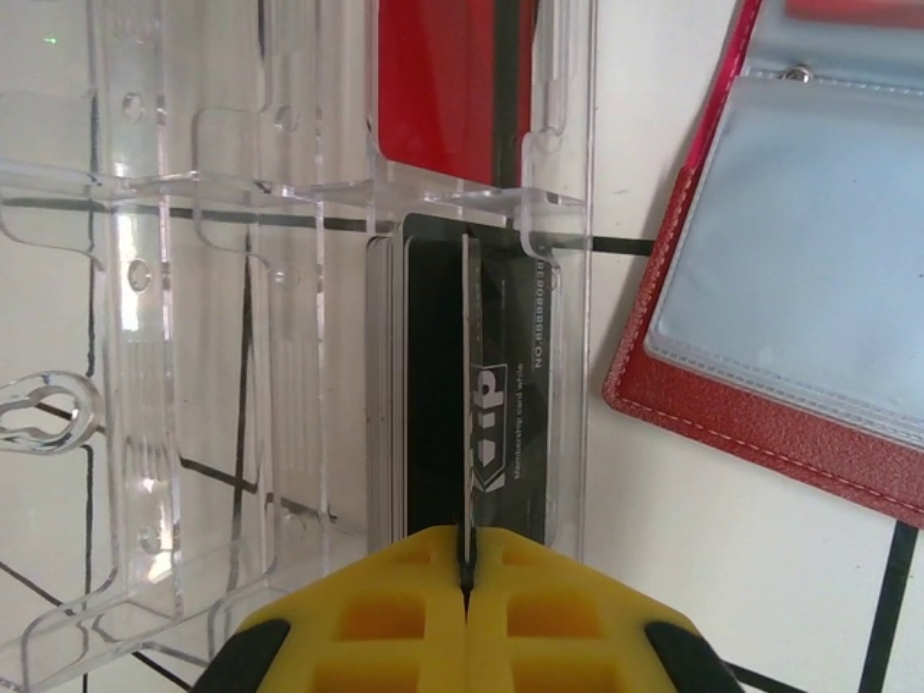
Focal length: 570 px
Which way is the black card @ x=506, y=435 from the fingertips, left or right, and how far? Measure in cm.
About 0.9 cm right, I think.
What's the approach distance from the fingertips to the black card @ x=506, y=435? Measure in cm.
3.8 cm from the fingertips.
